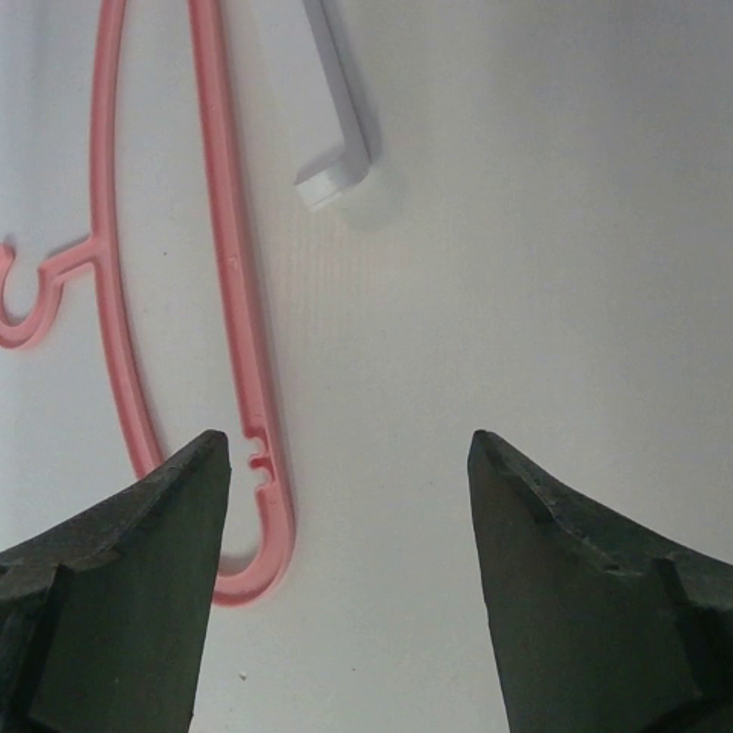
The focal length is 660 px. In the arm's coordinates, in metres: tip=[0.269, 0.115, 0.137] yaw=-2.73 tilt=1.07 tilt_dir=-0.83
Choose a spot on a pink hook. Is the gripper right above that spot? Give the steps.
Pink hook: pixel (240, 587)
Where the gripper would land: (514, 434)
Offset right in the picture ≈ -0.133 m
Offset up in the picture ≈ -0.074 m
Picture right, in the arm's axes = (cos(yaw), sin(yaw)) = (cos(-2.73), sin(-2.73)) = (-0.916, -0.400)
Picture up, in the arm's axes = (-sin(yaw), cos(yaw)) = (0.400, -0.916)
Move = offset right * picture right + offset up * picture up = -0.133 * (-0.916, -0.400) + (-0.074) * (0.400, -0.916) = (0.092, 0.121) m
Target = tip + move = (0.269, 0.115) + (0.092, 0.121) = (0.361, 0.236) m
Length of the move = sqrt(0.092^2 + 0.121^2) = 0.152 m
Lined up (within 0.02 m)? 0.152 >= 0.02, so no
